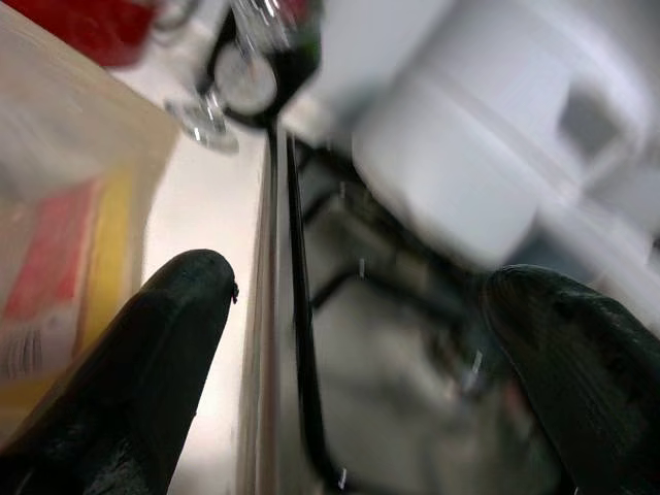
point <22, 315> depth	12.8 cm
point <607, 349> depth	6.4 cm
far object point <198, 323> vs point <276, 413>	point <276, 413>
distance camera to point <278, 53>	34.6 cm
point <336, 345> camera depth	21.4 cm
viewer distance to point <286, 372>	17.5 cm
